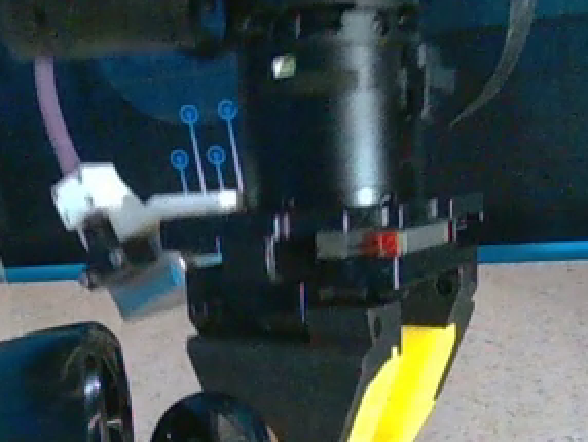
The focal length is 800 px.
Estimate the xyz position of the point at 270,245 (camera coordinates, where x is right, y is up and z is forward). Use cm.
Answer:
(-0.6, -0.7, 21.3)

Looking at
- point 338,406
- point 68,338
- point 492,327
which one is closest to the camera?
point 68,338

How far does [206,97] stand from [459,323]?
47.8 cm

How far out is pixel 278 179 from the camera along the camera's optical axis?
239mm

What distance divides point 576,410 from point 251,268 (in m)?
0.269

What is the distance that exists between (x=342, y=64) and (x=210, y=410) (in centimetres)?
16.9

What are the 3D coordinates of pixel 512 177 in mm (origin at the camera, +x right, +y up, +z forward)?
(173, 33, 658)

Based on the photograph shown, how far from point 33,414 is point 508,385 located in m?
0.420

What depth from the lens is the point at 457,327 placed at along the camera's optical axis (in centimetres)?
27.2

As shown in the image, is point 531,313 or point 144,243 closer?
point 144,243

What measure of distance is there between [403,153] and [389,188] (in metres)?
0.011

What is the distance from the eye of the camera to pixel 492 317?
20.97 inches

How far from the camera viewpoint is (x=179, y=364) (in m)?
0.540

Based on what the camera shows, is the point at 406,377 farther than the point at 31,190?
No

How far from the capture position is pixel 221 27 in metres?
0.251

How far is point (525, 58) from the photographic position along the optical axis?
62.6 cm

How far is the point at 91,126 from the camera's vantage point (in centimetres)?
75.2

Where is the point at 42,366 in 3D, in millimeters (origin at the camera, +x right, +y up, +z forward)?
(-22, -13, 67)

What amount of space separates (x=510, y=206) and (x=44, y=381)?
63.1 cm

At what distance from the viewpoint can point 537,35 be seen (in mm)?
619

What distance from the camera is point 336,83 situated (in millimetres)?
229

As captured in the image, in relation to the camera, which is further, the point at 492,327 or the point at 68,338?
the point at 492,327

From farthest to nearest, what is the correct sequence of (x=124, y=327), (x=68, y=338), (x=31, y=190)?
(x=31, y=190), (x=124, y=327), (x=68, y=338)
